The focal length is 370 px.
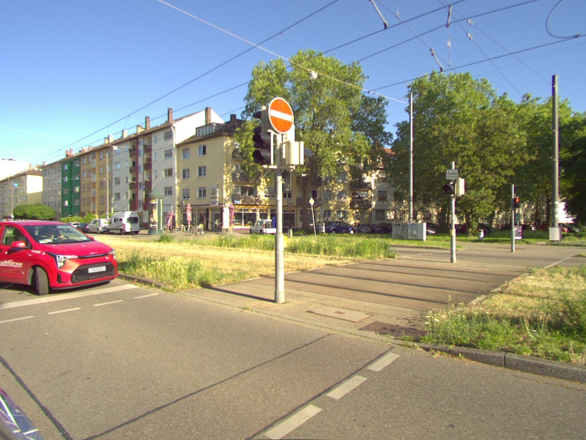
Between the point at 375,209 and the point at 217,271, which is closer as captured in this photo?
the point at 217,271

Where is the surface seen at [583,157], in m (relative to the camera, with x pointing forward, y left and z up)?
(38.20, -30.17, 6.35)

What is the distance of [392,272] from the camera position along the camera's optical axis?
971 centimetres

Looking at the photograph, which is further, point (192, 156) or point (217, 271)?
point (192, 156)

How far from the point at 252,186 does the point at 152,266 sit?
1585 inches

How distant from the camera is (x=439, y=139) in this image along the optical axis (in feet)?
105

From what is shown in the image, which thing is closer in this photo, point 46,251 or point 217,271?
point 46,251

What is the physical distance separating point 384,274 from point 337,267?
188 centimetres

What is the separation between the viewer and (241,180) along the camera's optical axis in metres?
47.5

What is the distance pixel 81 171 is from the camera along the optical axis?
259ft

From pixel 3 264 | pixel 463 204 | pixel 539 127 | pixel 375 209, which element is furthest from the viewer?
pixel 375 209

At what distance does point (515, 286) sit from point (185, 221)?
51781mm

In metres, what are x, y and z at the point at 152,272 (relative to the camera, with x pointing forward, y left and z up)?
(8.87, 3.44, -1.25)

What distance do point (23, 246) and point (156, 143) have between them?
53833 millimetres

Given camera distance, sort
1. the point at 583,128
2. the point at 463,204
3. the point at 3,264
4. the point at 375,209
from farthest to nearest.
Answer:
the point at 375,209, the point at 583,128, the point at 463,204, the point at 3,264

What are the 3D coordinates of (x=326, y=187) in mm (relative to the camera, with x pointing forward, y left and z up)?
(55370, -5122, 4726)

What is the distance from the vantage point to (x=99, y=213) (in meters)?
72.4

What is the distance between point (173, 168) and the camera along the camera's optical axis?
178 ft

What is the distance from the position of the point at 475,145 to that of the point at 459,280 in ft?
93.3

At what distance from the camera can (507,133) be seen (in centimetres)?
3583

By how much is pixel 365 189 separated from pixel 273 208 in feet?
54.4

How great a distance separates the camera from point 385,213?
61.4m

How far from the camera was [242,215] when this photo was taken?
5374cm
